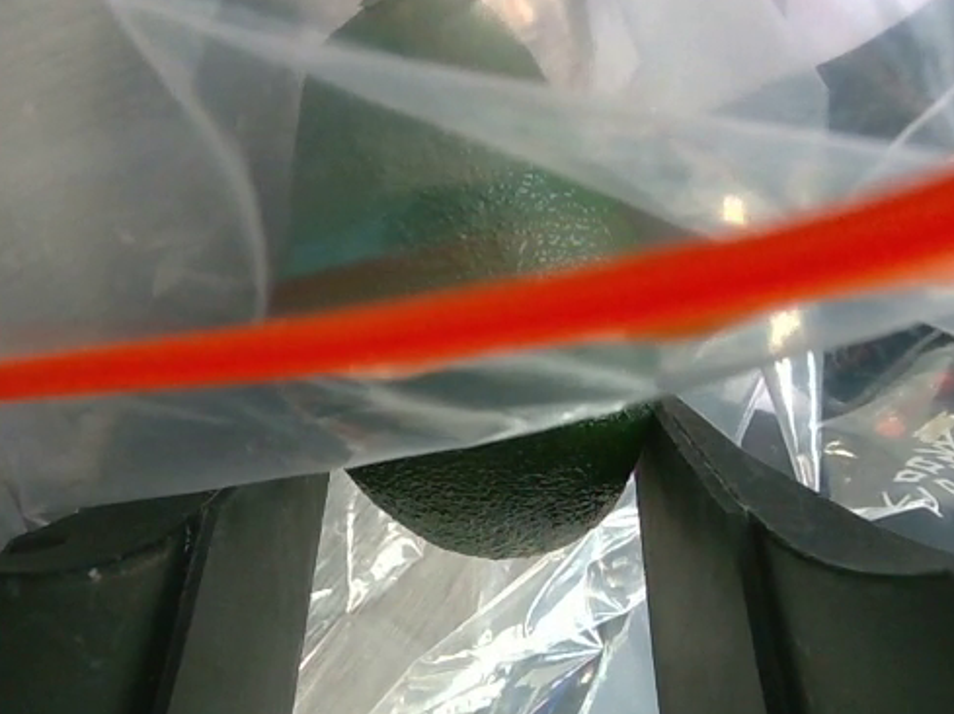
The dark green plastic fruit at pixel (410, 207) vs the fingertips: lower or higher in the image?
higher
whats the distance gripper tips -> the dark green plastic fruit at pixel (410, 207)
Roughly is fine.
roughly 5 centimetres
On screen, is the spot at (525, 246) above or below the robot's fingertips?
above
